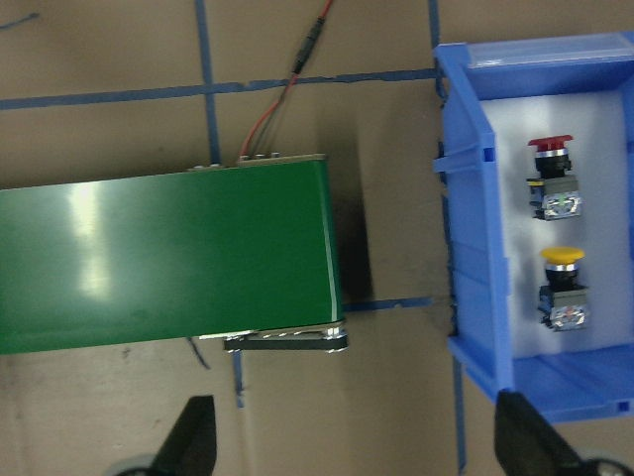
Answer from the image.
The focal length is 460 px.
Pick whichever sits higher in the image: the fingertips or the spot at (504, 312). The spot at (504, 312).
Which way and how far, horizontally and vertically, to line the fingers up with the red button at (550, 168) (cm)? Right 20.5 centimetres, then up 9.3 centimetres.
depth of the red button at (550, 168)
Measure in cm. Around 43.3 centimetres.
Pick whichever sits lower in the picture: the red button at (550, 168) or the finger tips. The finger tips.
